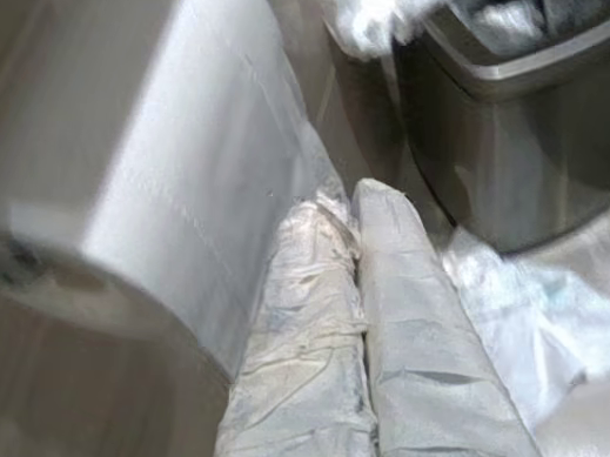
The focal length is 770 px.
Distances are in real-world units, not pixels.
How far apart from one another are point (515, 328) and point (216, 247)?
24.70 inches

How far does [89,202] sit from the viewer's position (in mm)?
184

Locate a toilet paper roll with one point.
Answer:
[167, 127]

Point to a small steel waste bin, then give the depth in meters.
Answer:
(531,102), 0.619 meters

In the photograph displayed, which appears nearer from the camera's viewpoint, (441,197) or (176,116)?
(176,116)

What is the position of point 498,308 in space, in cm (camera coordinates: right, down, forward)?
(20.1, 8.3, 80.4)

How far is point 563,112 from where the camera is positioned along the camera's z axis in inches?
25.16

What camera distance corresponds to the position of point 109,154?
192 millimetres

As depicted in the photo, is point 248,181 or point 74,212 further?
point 248,181

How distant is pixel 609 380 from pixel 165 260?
2.177 ft

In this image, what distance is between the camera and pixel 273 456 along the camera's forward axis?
0.084m

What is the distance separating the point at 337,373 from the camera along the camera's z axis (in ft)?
0.308

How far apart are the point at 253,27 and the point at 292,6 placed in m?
0.335

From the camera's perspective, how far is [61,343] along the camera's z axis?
0.317 metres

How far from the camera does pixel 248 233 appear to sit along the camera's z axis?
243mm

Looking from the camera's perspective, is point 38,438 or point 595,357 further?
point 595,357

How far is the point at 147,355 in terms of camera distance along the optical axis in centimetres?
38.9

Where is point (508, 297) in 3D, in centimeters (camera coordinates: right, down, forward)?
(21.1, 7.2, 80.5)

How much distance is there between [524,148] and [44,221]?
563 millimetres
